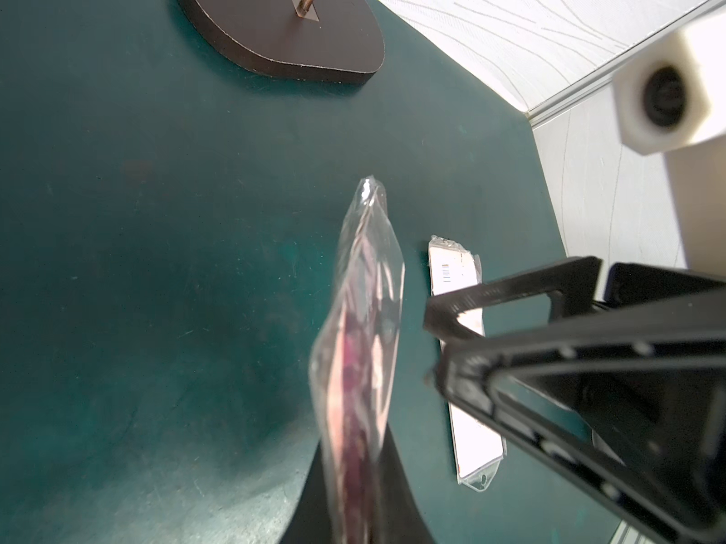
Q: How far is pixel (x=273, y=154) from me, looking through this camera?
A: 0.238 m
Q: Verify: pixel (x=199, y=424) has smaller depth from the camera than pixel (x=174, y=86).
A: yes
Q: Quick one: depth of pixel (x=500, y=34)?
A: 0.486 m
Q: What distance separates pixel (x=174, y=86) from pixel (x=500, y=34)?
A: 0.510 m
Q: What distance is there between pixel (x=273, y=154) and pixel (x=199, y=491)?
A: 0.213 m
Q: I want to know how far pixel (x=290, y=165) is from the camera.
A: 0.246 m
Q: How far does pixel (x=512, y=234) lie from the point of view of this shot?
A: 0.478 m
